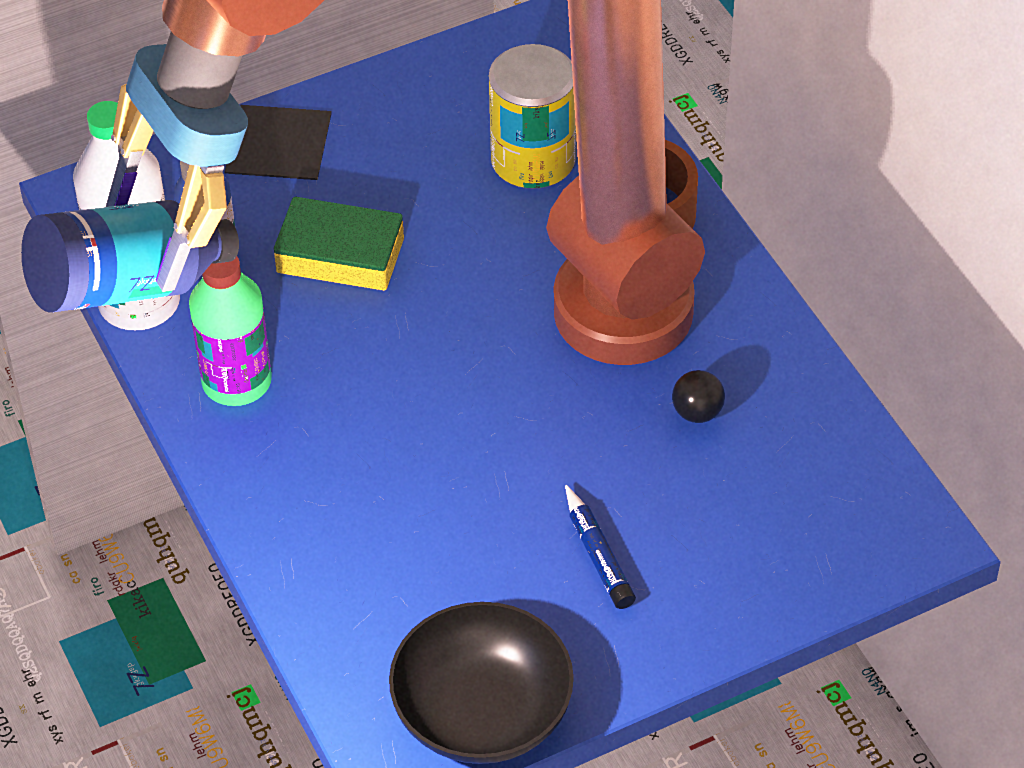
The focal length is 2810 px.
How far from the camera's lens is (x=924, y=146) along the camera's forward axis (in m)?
2.482

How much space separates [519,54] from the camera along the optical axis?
2.392 m

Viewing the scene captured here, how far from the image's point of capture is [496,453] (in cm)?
226.3

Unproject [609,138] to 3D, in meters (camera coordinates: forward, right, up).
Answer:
(2.134, 0.074, 0.186)

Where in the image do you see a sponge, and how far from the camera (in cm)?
[339, 243], 236.5 cm

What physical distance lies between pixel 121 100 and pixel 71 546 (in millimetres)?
1346

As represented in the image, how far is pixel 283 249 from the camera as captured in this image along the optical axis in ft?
7.748

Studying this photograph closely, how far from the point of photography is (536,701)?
2107 millimetres

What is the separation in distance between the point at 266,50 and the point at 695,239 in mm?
668

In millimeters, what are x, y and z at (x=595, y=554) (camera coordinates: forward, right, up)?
(2180, 65, -132)

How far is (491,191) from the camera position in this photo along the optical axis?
8.014 ft

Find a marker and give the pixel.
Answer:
(600, 552)

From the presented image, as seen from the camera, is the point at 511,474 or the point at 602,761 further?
the point at 602,761

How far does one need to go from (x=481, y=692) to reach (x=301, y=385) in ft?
1.105

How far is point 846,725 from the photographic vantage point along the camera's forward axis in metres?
3.019

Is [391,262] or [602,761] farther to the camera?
[602,761]

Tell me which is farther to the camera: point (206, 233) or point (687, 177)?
point (687, 177)

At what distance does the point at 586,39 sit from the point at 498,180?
0.406m

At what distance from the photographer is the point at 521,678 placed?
83.55 inches
